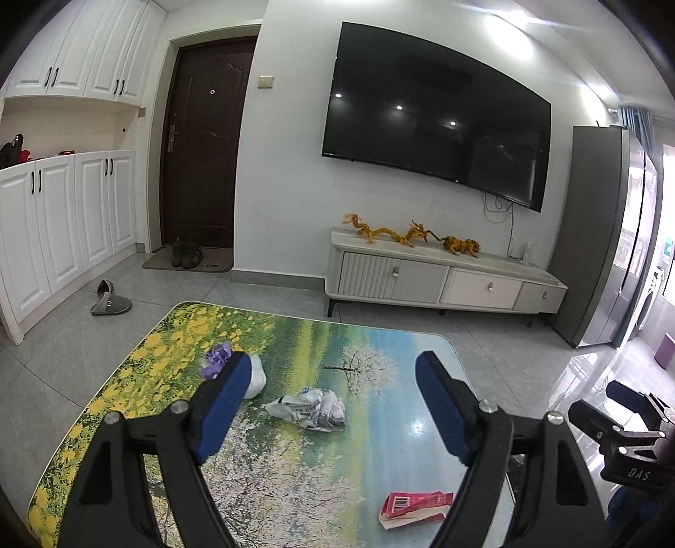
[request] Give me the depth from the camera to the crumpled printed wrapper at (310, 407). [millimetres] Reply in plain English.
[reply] Around 275mm.
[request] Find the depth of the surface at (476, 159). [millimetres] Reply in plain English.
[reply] It's roughly 1246mm from the lens.
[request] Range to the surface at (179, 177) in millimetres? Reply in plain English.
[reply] Around 1848mm.
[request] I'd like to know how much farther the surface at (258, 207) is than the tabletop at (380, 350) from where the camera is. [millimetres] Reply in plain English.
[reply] Approximately 976mm.
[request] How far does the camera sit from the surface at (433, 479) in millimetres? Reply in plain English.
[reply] Around 223mm.
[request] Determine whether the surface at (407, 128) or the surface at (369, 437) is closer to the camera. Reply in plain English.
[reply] The surface at (369, 437) is nearer.
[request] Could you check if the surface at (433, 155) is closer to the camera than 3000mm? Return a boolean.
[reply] True
